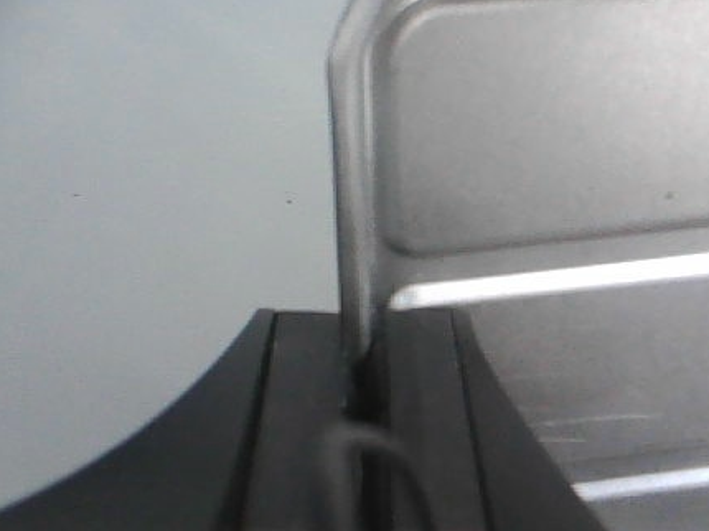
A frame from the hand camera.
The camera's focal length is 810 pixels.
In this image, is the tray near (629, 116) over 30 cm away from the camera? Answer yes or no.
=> No
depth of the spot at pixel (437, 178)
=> 12.2 cm
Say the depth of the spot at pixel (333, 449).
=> 8.7 cm
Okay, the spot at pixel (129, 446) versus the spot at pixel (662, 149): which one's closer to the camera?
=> The spot at pixel (129, 446)
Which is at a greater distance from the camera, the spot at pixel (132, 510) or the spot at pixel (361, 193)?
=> The spot at pixel (361, 193)
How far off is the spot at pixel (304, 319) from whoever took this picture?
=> 11.2 cm
